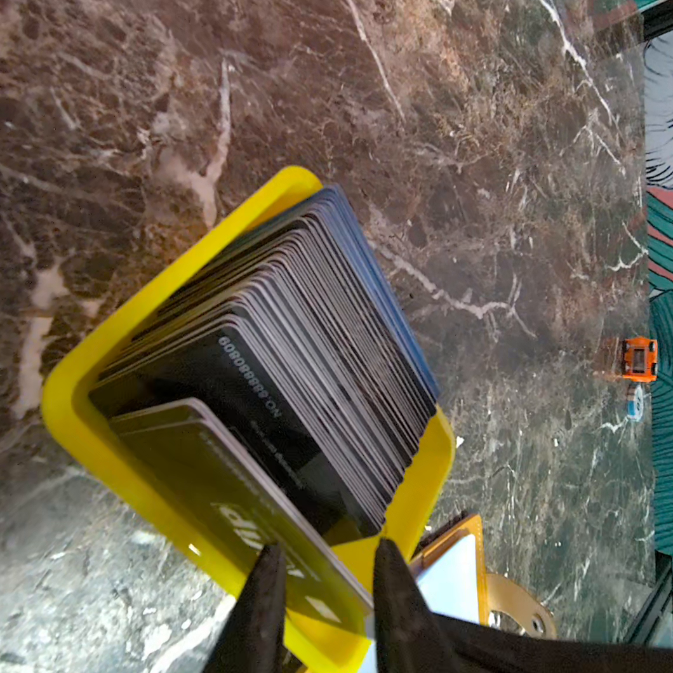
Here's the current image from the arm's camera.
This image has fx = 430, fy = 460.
wrist-cam TCP alignment to the marble ... 8.5 cm to the left; 8.1 cm up
in-hand camera vertical offset from the tool axis to the yellow tray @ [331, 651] ... 6.4 cm down
sideways move to the yellow tray ... 0.3 cm to the right
distance camera to the yellow tray ... 13.8 cm
the marble along-axis distance ahead of gripper ... 6.4 cm
